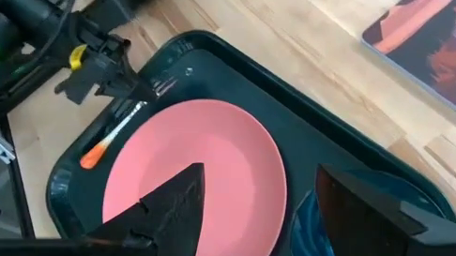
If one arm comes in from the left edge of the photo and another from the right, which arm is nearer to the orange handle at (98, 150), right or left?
Left.
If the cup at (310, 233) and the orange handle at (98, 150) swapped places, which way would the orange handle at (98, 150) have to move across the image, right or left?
Right.
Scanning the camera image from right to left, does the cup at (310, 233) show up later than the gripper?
No.
